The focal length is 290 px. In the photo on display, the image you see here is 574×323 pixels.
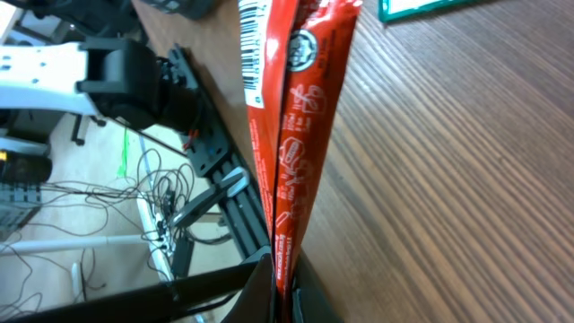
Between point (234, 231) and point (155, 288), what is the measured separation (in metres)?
0.153

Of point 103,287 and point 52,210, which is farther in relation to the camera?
point 52,210

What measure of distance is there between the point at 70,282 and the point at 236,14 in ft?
7.975

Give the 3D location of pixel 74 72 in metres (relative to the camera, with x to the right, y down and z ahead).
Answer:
(-0.208, -0.088, 0.287)

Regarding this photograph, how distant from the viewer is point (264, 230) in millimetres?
338

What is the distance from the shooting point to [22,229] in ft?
8.373

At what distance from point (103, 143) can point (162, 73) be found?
203.9 centimetres

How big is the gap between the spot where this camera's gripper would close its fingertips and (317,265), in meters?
0.239

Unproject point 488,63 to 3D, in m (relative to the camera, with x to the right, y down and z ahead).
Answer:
(0.184, -0.088, 0.260)

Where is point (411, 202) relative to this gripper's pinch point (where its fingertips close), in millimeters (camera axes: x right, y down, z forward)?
(121, 5, 182)

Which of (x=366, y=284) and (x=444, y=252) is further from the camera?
(x=366, y=284)

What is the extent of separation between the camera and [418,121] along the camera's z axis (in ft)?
0.934

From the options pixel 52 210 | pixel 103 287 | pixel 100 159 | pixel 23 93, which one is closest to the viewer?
pixel 23 93

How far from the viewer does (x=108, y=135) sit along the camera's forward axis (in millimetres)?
2118

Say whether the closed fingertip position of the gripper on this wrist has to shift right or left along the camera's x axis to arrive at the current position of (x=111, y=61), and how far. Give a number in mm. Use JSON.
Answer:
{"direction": "left", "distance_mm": 179}

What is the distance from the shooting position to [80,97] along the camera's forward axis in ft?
0.932

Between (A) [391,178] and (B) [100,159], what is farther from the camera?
(B) [100,159]

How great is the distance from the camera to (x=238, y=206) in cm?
36.2

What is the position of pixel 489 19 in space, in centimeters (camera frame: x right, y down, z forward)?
(18.9, -13.0, 26.6)

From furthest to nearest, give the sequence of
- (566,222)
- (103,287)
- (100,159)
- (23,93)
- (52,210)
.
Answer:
(52,210)
(100,159)
(103,287)
(23,93)
(566,222)

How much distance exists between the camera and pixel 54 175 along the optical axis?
8.278 ft

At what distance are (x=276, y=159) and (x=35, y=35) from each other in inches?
118.84

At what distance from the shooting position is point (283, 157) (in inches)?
2.42

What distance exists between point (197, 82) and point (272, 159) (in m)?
0.414

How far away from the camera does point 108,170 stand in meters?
2.037

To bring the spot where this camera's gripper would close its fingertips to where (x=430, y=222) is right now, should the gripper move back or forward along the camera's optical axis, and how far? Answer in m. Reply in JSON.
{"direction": "forward", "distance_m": 0.171}

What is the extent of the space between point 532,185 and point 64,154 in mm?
3072
